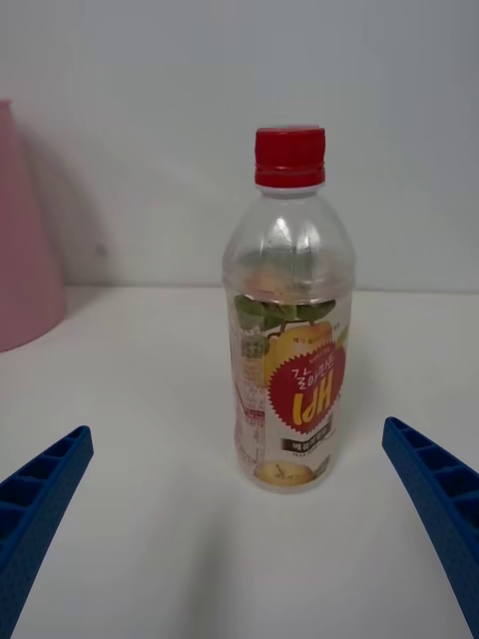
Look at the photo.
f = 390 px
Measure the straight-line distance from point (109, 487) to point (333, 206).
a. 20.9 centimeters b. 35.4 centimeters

b

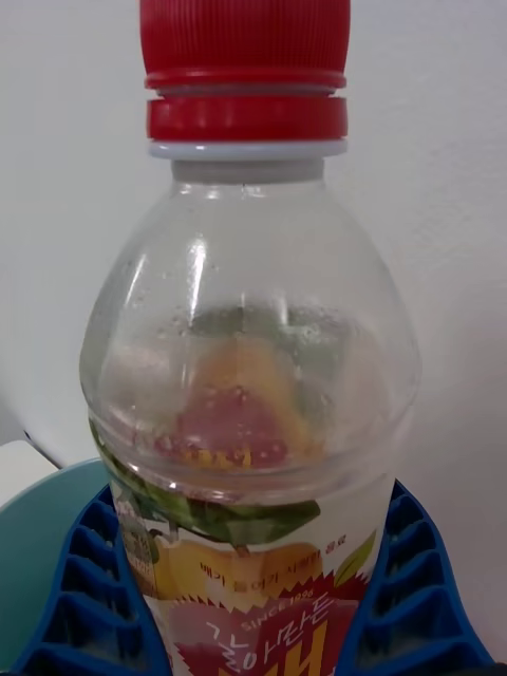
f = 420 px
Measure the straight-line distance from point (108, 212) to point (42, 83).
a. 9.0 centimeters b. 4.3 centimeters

a

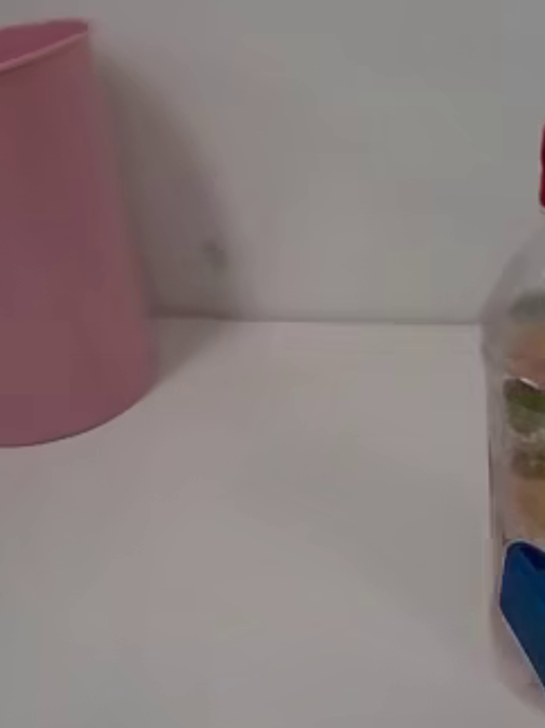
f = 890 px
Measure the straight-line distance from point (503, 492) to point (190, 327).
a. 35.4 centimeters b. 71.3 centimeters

a

